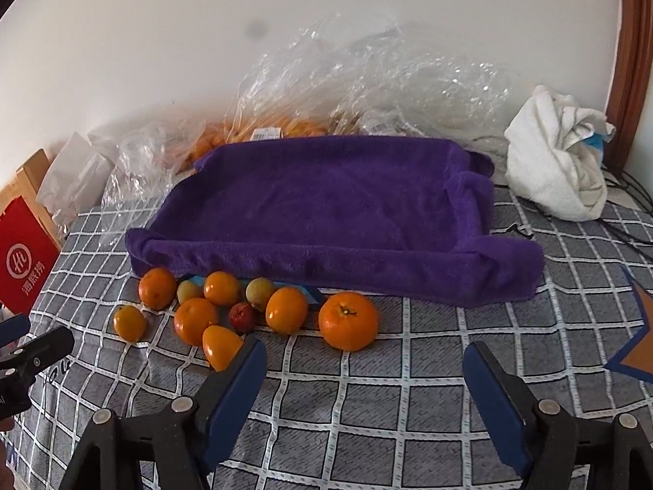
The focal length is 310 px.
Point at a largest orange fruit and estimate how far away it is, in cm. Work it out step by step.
Position in the image: (348, 320)
Edges: (317, 321), (379, 321)
Apparent span = 379 - 317 = 62 px
Actual span ≈ 4.2 cm
Distance = focal length * actual span / apparent span = 310 * 4.2 / 62 = 21.0 cm
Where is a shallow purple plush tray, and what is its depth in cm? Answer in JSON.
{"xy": [318, 204], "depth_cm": 32.3}
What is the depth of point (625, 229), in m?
0.283
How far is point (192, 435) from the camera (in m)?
0.061
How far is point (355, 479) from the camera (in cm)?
14.9
